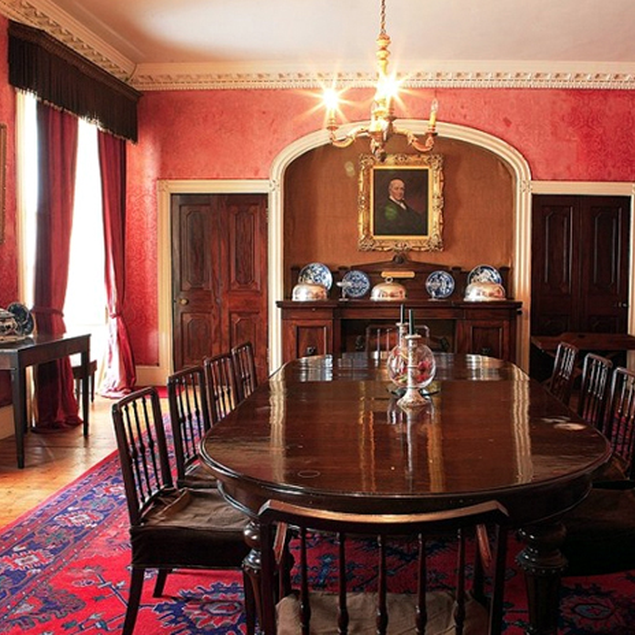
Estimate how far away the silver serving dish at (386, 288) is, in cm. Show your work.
Endpoints: (370, 291), (406, 291)
True span ≈ 37.5 cm
Span in pixels = 406 - 370 = 36 px
Focal length ≈ 690 px
Depth = focal length · true span / span in pixels = 690 · 37.5 / 36 = 718.8 cm
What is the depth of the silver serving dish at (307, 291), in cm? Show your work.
Endpoints: (291, 292), (327, 291)
True span ≈ 36.6 cm
Span in pixels = √((327 - 291)² + (292 - 291)²) = 36 px
Depth = focal length · true span / span in pixels = 690 · 36.6 / 36 = 701.5 cm
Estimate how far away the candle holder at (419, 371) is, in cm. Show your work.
Endpoints: (420, 335), (411, 408)
True span ≈ 30.4 cm
Span in pixels = √((420 - 411)² + (408 - 335)²) = 74 px
Depth = focal length · true span / span in pixels = 690 · 30.4 / 74 = 283.5 cm
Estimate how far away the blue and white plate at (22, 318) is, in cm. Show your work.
Endpoints: (15, 301), (30, 335)
True span ≈ 26.8 cm
Span in pixels = √((30 - 15)² + (335 - 301)²) = 37 px
Depth = focal length · true span / span in pixels = 690 · 26.8 / 37 = 499.8 cm
